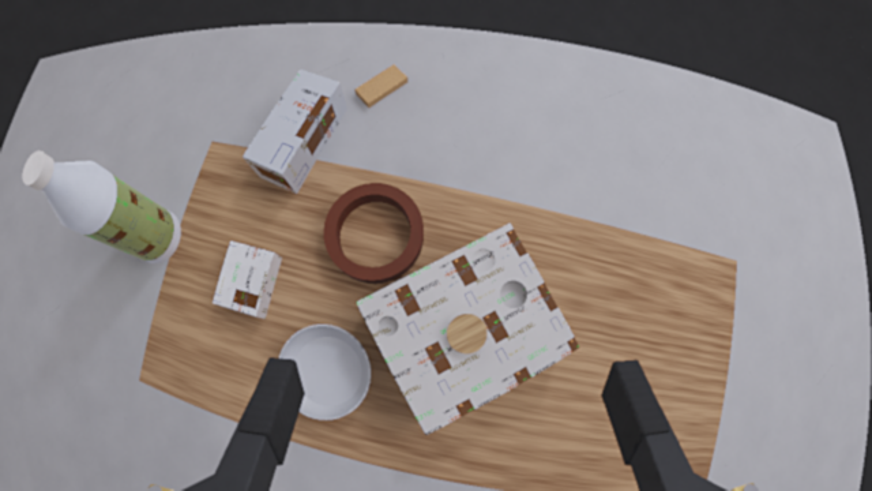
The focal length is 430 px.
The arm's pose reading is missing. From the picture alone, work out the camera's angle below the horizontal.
76 degrees

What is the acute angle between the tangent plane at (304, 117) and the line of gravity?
89 degrees

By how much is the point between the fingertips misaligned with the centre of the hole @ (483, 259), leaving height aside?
0.100 meters

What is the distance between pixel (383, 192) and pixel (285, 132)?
0.122 meters

